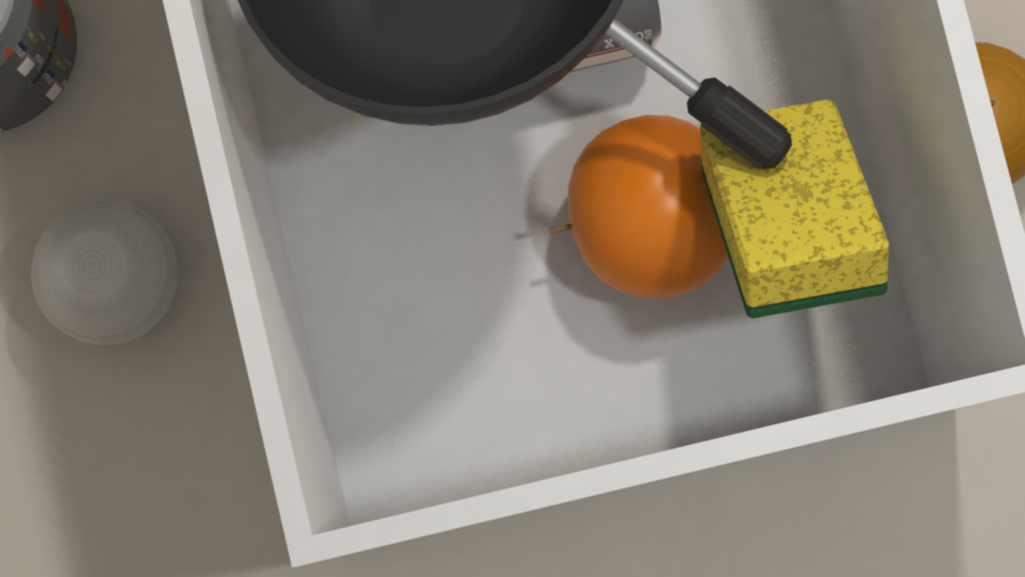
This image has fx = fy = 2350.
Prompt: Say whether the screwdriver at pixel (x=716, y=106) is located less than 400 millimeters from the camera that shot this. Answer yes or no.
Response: no

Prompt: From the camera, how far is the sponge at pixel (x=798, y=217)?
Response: 973 millimeters

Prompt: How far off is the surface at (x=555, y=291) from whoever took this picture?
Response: 1112 millimeters

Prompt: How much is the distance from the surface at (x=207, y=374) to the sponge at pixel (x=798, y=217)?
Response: 305 millimeters

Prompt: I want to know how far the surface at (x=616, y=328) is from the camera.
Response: 1110 millimeters

